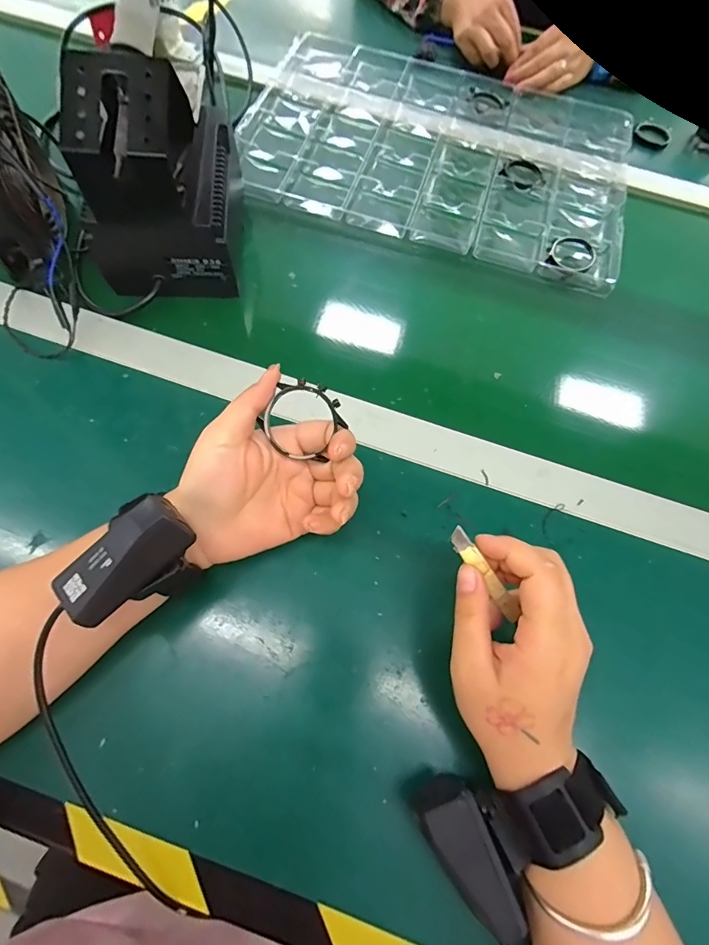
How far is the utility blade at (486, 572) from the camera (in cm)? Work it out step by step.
Opposite edges: (453, 530), (519, 618)
Actual size: about 6.5 cm
Size in pixels = sqrt((519 - 453)^2 + (618 - 530)^2) = 110 px
Focal length: about 430 px
Depth = focal length * actual size / size in pixels = 430 * 6.5 / 110 = 25.4 cm
